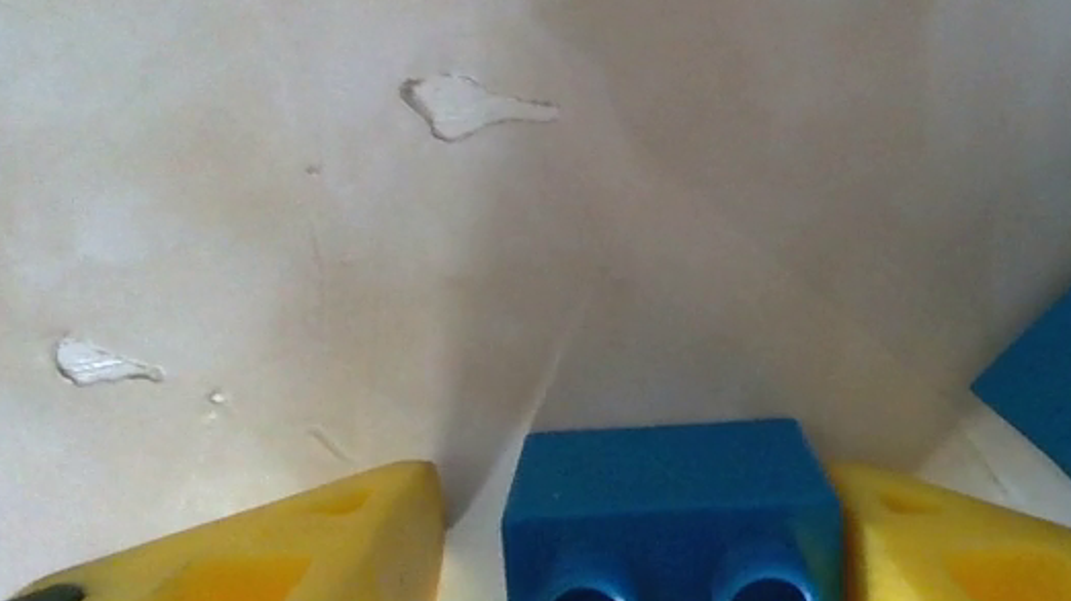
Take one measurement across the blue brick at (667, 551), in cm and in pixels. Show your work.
Real size ≈ 3.2 cm
Edges: (505, 553), (840, 549)
Apparent size = √((840 - 505)² + (553 - 549)²) = 335 px
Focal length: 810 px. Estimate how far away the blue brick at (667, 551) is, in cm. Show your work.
Depth = focal length × real size / apparent size = 810 × 3.2 / 335 = 7.7 cm
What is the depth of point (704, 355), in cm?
9.2
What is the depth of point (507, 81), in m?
0.088
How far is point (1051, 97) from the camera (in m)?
0.088
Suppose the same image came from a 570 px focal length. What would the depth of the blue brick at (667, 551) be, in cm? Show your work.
Depth = focal length × real size / apparent size = 570 × 3.2 / 335 = 5.4 cm
